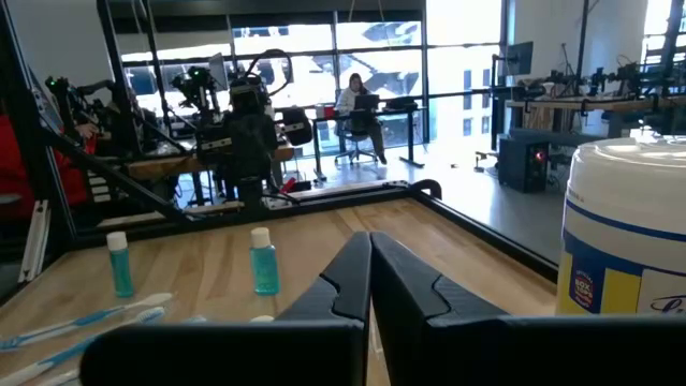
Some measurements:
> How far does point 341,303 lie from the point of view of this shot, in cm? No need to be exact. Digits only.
6
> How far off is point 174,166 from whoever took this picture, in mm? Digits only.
1602
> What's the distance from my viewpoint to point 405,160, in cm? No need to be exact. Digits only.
446
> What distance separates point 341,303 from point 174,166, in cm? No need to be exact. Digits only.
173
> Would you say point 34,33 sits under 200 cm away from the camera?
no
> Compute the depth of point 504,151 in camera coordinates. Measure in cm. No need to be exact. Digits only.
339
